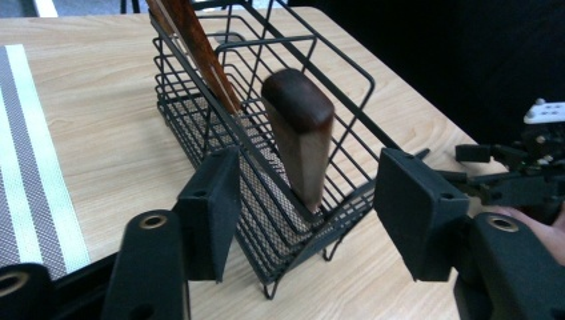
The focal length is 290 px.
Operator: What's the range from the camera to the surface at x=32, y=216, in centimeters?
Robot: Estimated at 21.5 centimeters.
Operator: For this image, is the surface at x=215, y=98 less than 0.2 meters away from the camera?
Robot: yes
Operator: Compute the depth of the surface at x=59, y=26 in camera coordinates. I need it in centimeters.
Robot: Depth: 35.5 centimeters.
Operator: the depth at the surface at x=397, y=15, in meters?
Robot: Close to 1.265 meters.
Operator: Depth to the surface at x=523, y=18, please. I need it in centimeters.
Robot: 94.1 centimeters, roughly.
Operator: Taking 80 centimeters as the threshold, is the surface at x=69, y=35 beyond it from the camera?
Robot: no
